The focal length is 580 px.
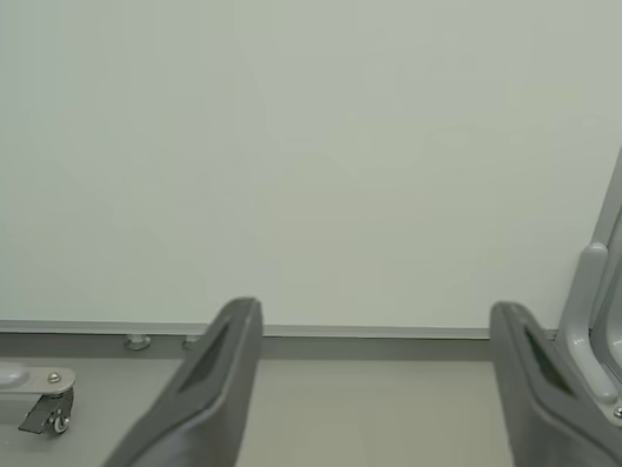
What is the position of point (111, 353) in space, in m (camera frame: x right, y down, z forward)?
(-0.308, 0.187, 0.906)

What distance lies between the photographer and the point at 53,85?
703 millimetres

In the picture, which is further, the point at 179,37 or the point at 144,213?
the point at 144,213

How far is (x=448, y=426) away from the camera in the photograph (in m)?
0.791

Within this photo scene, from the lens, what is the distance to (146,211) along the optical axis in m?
0.775

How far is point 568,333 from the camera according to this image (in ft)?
2.830

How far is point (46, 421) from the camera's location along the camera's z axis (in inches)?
28.28

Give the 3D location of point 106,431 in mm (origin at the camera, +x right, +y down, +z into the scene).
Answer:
(-269, 261, 760)

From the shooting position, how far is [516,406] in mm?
87

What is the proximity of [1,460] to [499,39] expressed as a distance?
79.9 centimetres

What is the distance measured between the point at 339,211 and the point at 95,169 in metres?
0.312

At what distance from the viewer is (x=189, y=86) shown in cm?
71.1

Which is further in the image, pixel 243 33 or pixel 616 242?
pixel 616 242

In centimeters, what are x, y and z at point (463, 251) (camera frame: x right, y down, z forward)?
(22.4, 2.5, 82.4)

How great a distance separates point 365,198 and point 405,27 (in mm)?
217

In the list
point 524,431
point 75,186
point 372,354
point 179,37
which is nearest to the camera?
point 524,431

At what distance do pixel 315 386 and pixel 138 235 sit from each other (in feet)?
1.098

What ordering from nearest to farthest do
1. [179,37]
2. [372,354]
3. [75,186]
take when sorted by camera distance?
[179,37] < [75,186] < [372,354]

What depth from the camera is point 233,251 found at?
0.806 m

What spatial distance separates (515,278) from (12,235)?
27.73 inches

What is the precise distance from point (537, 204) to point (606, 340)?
0.860 ft

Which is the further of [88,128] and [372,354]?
[372,354]

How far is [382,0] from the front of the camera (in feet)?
2.232
